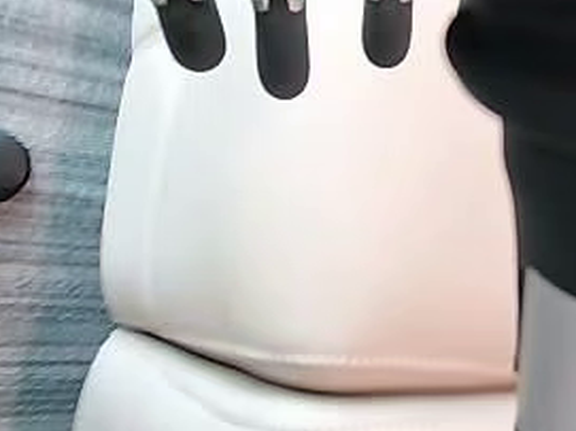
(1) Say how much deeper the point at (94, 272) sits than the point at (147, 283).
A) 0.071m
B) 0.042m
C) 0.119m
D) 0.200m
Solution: D
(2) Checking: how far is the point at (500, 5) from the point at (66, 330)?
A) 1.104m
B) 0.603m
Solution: B
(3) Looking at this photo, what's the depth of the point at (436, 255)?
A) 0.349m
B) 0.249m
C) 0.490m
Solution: B
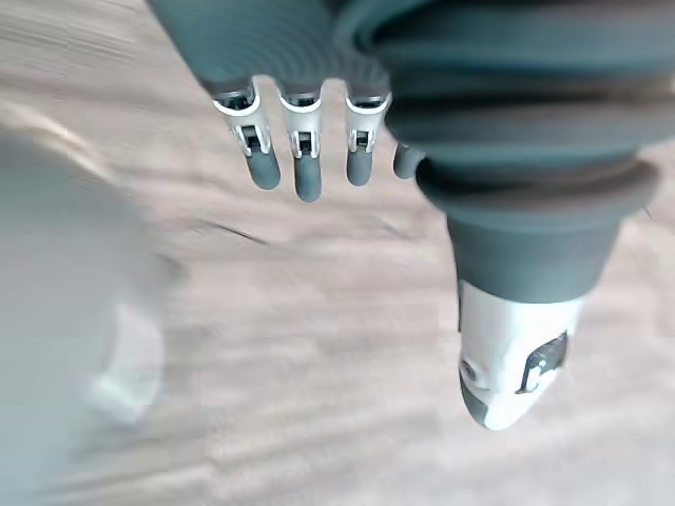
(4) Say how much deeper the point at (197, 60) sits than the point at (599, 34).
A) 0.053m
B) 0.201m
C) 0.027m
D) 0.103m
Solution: C
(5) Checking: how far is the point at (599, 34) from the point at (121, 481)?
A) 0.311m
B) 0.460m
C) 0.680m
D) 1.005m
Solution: C
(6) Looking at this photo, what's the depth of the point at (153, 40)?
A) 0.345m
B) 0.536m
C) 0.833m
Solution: B
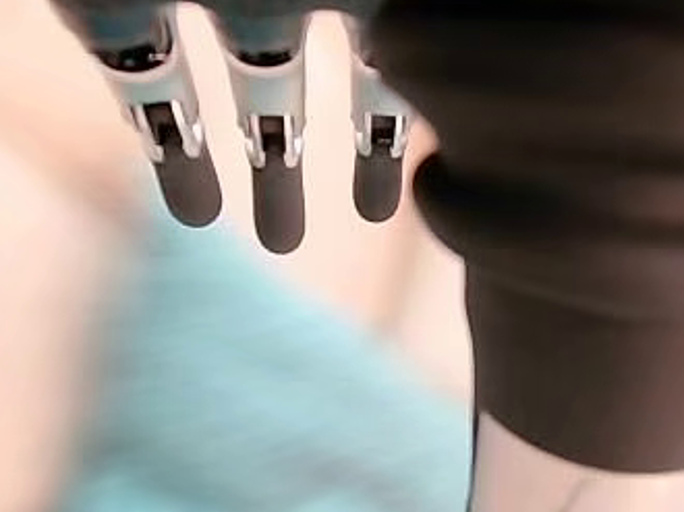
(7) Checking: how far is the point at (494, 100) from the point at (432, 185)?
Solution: 0.011m
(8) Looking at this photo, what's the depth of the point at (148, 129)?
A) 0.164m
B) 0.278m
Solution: A
